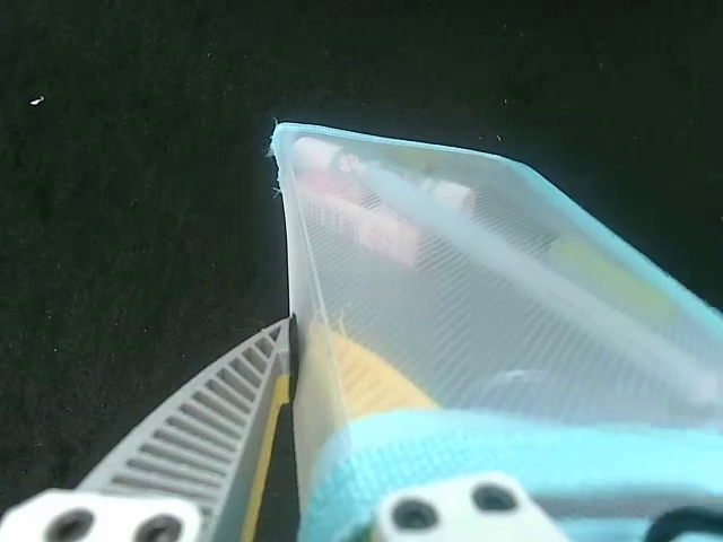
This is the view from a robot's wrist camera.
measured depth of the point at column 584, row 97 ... 0.294 metres.
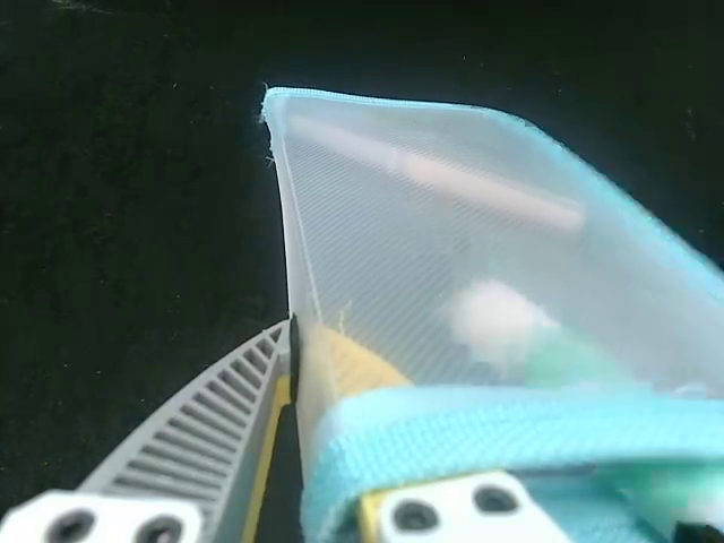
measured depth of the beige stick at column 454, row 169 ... 0.268 metres.
